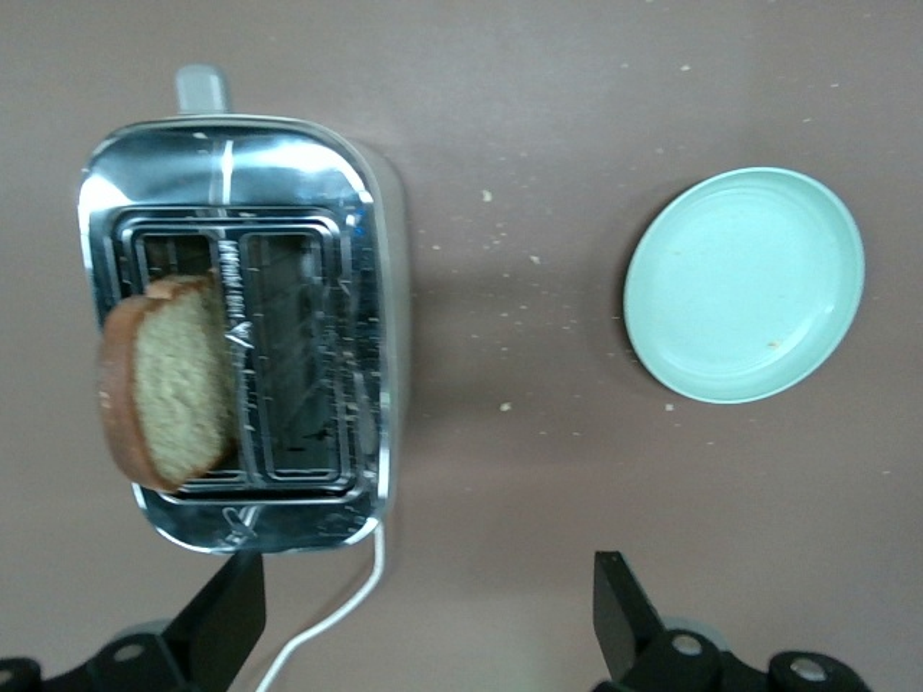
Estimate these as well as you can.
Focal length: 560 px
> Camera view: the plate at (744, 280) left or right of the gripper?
right
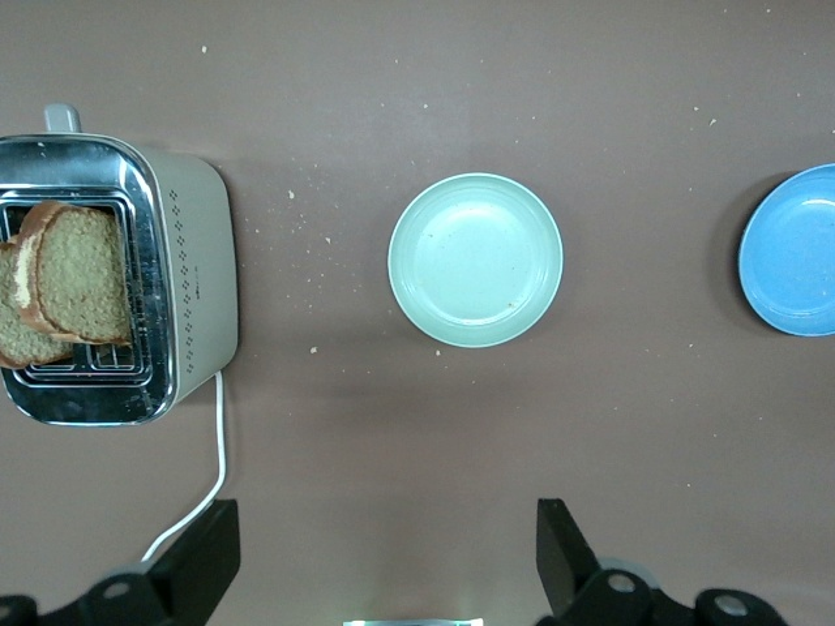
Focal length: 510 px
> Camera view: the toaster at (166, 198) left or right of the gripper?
left
